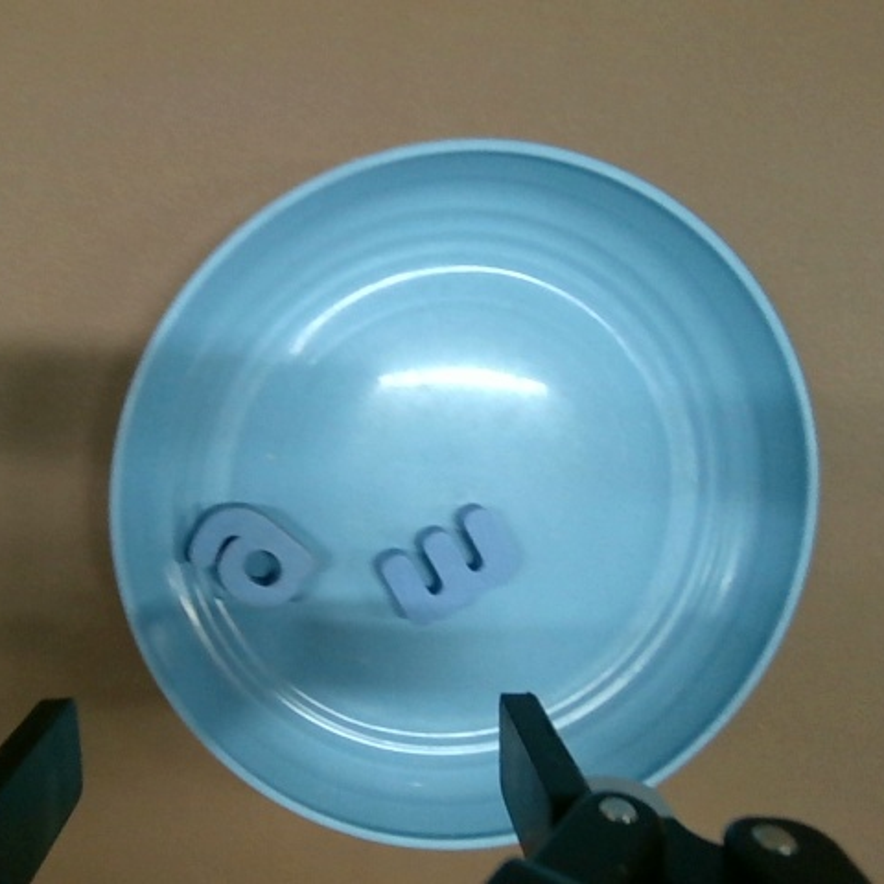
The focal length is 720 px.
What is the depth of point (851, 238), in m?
0.221
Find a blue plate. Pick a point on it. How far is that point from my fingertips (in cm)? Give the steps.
Where the fingertips would meet: pixel (290, 704), depth: about 16.4 cm
Blue plate: pixel (500, 326), depth: about 20.9 cm
Forward = object depth - fingertip depth = 20.9 - 16.4 = 4.5 cm
Right of the fingertips: about 5.9 cm
Down from the fingertips: about -9.4 cm
Distance = sqrt(forward^2 + right^2 + down^2) = sqrt(4.5^2 + 5.9^2 + (-9.4)^2) = 12.0 cm
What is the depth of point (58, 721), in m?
0.137
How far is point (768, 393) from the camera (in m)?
0.202
